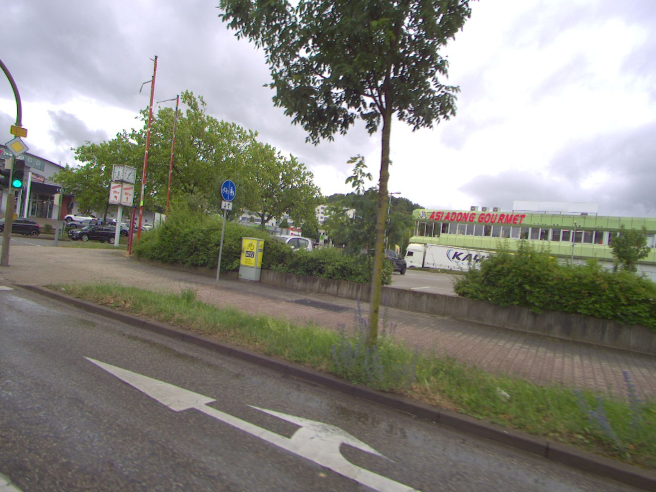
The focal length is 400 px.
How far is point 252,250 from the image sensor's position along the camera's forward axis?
45.4 feet

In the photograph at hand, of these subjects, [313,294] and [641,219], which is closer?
[313,294]

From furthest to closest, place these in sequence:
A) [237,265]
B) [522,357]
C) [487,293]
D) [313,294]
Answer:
[237,265] → [313,294] → [487,293] → [522,357]

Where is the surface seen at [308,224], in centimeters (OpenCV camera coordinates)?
(-201, -222, 4234)

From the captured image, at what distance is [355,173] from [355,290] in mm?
6344

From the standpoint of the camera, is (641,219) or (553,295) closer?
(553,295)

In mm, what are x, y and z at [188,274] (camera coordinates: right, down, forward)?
(-4848, 969, 13881)

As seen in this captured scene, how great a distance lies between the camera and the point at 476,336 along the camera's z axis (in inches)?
339

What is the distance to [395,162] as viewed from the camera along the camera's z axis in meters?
5.46

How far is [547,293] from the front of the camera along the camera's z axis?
9706mm

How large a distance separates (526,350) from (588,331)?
2.54 metres

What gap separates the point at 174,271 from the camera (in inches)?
577

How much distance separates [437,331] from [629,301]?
13.9 feet

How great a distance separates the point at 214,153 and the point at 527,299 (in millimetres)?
26807

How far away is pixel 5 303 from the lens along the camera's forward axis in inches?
277

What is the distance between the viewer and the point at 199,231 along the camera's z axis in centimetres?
1507

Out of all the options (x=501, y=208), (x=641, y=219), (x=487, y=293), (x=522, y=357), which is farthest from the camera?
(x=501, y=208)

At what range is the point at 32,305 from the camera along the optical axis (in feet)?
24.0

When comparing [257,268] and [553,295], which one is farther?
[257,268]

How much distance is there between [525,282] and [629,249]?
54.3 ft

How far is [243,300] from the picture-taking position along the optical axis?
9893mm

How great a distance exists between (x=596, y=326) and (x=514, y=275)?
6.48 feet

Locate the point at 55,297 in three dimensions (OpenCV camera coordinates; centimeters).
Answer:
(-572, 103, 829)
